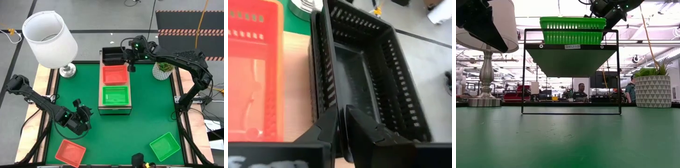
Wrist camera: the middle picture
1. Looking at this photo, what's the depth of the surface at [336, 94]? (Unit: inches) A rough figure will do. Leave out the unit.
4
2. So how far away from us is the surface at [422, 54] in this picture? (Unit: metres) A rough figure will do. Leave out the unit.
2.22
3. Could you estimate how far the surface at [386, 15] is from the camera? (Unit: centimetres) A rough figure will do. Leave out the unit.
229
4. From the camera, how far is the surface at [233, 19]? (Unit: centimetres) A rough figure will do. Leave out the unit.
15
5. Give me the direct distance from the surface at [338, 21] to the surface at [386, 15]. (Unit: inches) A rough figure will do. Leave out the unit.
94
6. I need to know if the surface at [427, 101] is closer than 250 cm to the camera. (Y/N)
Y
